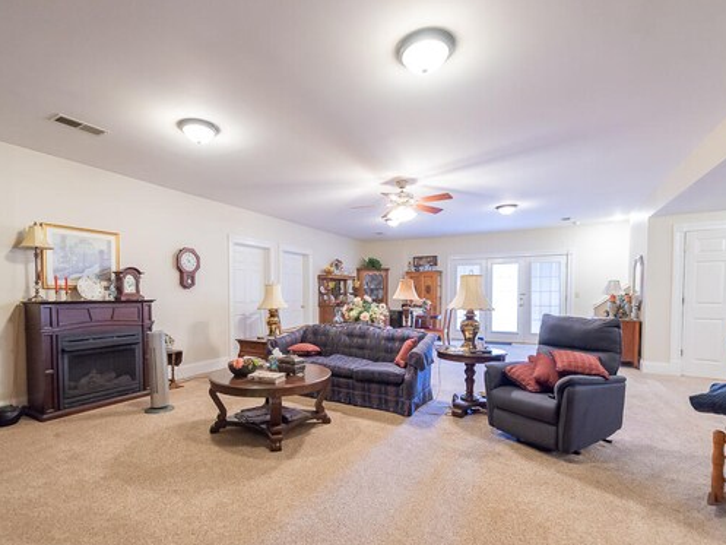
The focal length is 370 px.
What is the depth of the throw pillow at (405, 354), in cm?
382.4
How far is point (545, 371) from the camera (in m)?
2.891
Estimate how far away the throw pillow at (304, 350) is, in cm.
436.7
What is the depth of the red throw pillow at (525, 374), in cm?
302.0
